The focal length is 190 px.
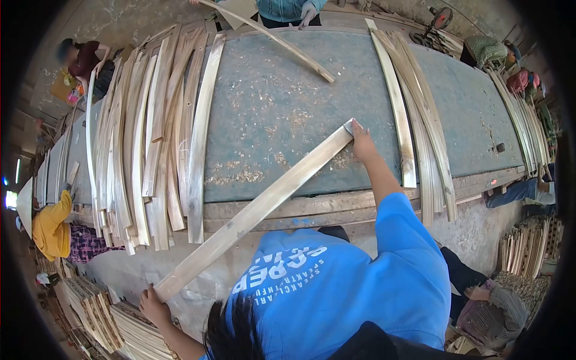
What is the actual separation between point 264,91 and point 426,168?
0.686 metres

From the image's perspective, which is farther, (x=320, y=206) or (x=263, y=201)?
(x=320, y=206)

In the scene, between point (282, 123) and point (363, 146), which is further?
point (282, 123)

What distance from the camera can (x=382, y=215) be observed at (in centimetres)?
36.7

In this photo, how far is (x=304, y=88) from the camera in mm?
649

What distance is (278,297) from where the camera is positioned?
22.2 cm

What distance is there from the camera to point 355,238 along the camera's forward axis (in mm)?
1302

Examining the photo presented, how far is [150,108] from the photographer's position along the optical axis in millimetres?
625

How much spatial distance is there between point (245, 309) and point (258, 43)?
3.224 ft

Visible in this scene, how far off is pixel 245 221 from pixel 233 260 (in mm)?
1035

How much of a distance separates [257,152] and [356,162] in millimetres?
341

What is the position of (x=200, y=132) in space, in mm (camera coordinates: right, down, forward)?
(-317, -174, 607)

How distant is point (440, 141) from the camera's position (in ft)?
1.796

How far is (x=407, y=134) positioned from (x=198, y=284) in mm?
1814

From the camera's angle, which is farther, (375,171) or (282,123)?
(282,123)

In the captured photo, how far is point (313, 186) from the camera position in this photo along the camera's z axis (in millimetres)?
580

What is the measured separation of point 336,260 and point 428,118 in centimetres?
70.5

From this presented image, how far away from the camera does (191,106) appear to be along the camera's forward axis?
63.2cm

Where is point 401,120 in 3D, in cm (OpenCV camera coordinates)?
(43.9, -22.7, 58.6)

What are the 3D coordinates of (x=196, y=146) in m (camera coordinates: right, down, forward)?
(-0.322, -0.116, 0.594)

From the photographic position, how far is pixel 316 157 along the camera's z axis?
549 mm
